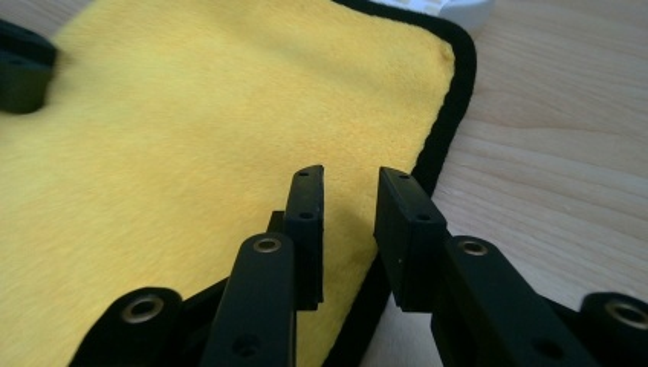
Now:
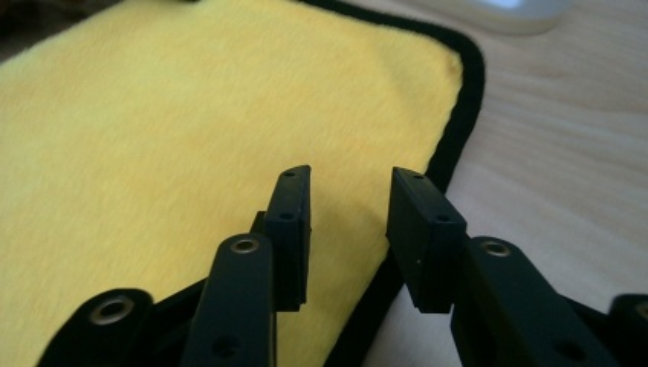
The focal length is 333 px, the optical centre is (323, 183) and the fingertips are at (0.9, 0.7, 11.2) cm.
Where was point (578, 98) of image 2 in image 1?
[497, 115]
